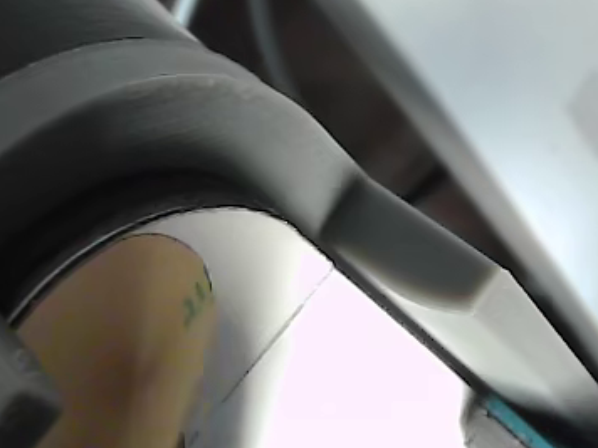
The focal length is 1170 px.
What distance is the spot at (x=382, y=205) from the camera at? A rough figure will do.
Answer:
Approx. 129mm
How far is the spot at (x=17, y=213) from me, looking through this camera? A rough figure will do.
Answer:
Approx. 102mm
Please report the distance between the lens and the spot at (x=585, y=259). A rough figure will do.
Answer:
Approx. 388mm
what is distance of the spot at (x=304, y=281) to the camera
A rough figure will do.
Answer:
Approx. 124mm
